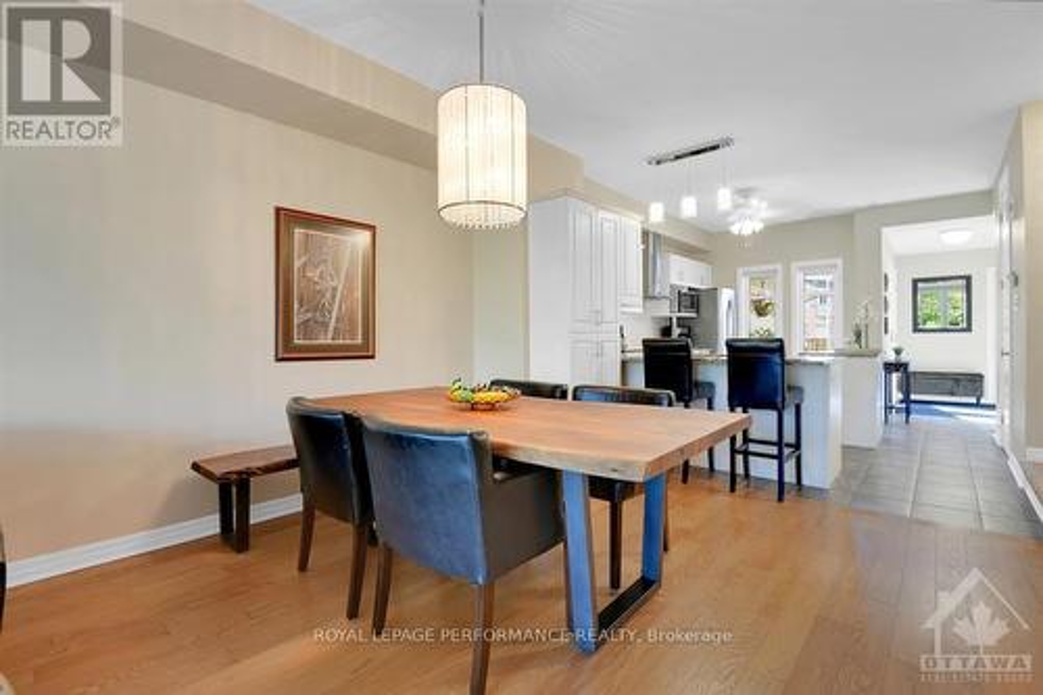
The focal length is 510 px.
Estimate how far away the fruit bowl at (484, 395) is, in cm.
226.6
